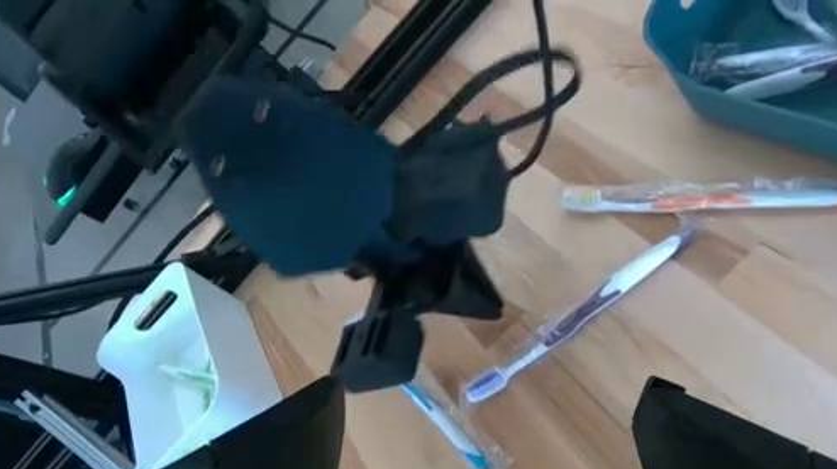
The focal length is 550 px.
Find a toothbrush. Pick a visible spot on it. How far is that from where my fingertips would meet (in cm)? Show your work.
Where the fingertips would meet: at (493, 402), depth ≈ 10.9 cm
Toothbrush: at (490, 383), depth ≈ 39.1 cm
Ahead = object depth - fingertip depth = 39.1 - 10.9 = 28.2 cm
Right of the fingertips ≈ 2.5 cm
Down from the fingertips ≈ 3.5 cm
Distance = √(ahead² + right² + down²) = √(28.2² + 2.5² + 3.5²) = 28.5 cm
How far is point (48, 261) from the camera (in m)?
3.245
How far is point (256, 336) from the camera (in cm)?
55.2
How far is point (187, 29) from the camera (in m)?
0.220
